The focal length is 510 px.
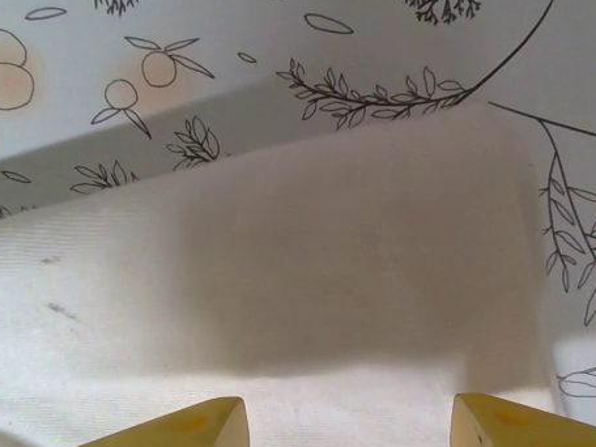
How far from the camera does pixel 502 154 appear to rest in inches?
3.76

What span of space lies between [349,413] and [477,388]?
0.094 ft

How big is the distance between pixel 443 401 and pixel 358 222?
4.4cm

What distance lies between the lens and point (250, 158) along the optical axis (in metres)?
0.10

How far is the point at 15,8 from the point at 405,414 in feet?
0.37

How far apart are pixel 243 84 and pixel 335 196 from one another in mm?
28

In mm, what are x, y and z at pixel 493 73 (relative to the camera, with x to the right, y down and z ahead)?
(36, -28, 92)

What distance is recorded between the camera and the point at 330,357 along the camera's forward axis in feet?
0.36

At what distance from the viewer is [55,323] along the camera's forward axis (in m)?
0.11

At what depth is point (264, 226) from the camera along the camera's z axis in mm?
104

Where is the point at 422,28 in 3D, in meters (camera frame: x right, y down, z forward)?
(0.023, -0.036, 0.092)

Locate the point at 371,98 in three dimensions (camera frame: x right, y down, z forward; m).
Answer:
(0.014, -0.024, 0.096)

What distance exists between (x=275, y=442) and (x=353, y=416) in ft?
0.06

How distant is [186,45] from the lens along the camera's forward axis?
0.319 ft

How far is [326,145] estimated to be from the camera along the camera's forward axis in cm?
9.9

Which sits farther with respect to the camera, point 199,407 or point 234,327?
point 234,327

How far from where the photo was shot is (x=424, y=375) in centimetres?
10.8

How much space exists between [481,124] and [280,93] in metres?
0.04

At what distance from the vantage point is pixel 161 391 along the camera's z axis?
4.55 inches
